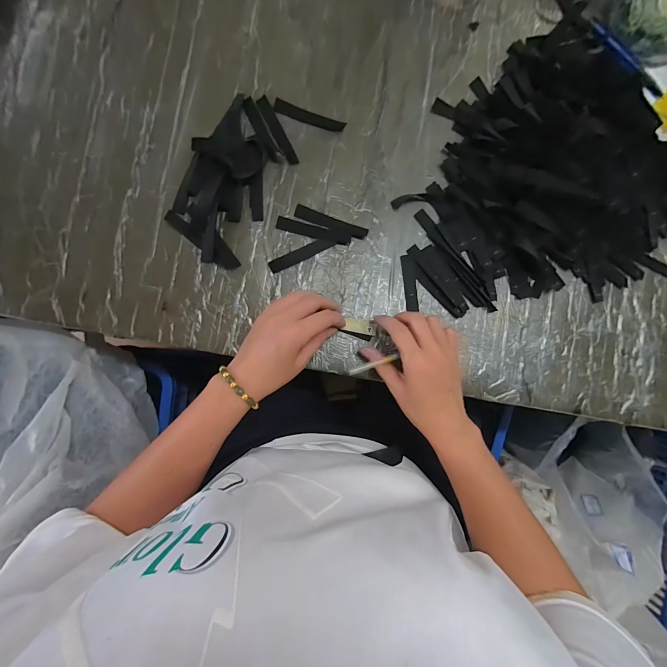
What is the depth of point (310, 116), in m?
0.401
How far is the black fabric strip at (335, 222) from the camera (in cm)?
40.0
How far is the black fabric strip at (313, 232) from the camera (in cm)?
39.8
